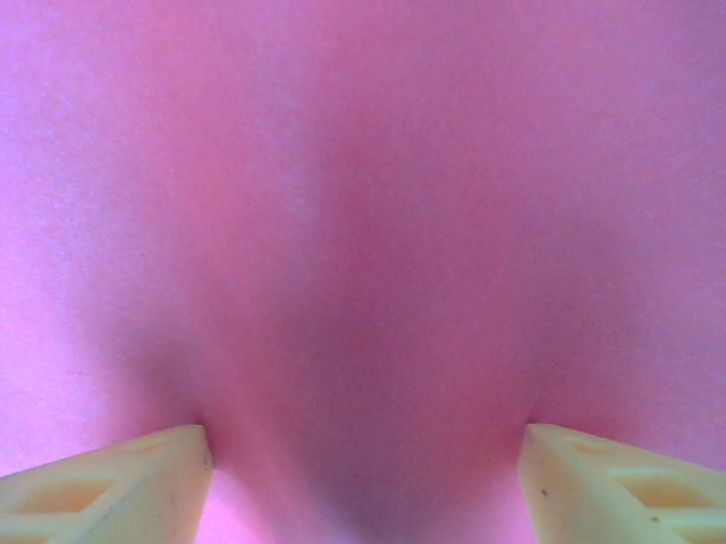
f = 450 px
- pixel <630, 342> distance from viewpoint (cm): 7.9
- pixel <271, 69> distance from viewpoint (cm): 6.0
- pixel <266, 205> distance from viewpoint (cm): 6.9
